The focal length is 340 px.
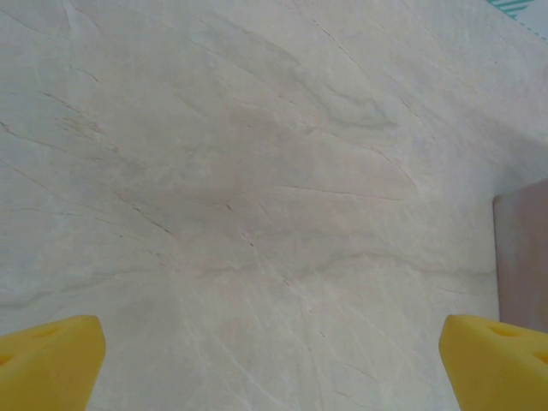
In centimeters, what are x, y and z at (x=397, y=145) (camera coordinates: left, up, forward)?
(-10.7, 5.1, 27.8)

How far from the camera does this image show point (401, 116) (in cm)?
29.0

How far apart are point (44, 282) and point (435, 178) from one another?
0.935ft

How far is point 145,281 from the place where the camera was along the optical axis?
0.616 feet

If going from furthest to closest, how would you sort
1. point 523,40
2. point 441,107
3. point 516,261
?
point 523,40 > point 441,107 > point 516,261

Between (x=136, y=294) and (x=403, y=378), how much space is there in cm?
17.8

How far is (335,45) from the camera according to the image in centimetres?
28.9

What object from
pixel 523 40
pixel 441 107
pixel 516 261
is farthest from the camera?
pixel 523 40

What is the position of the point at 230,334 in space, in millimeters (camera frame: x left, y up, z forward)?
(22, -74, 194)

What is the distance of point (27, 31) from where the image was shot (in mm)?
208

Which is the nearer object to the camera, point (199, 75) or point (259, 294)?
point (259, 294)

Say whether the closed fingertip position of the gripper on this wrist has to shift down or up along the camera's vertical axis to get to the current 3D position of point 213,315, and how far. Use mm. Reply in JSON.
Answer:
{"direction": "down", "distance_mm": 28}

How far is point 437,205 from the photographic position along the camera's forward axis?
0.273 metres

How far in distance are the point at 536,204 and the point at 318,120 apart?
181 mm

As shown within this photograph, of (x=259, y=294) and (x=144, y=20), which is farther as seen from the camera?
(x=144, y=20)

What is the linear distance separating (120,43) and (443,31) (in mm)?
316

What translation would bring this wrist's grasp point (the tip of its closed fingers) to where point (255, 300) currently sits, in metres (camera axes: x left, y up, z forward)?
(0.009, -0.022, 0.111)

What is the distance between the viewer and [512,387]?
2.68 inches

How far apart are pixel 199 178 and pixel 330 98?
128mm

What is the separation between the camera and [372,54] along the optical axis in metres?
0.301

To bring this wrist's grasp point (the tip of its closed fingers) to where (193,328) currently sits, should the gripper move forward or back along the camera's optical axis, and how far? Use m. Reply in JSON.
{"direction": "forward", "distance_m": 0.096}

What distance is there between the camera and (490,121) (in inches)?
12.88

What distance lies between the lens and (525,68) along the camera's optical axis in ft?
1.230

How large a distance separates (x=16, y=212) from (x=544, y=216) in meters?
0.348

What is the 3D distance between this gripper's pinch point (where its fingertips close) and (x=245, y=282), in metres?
0.114

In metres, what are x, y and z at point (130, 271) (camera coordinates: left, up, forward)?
(0.077, -0.036, 0.187)

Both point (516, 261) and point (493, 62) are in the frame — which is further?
point (493, 62)
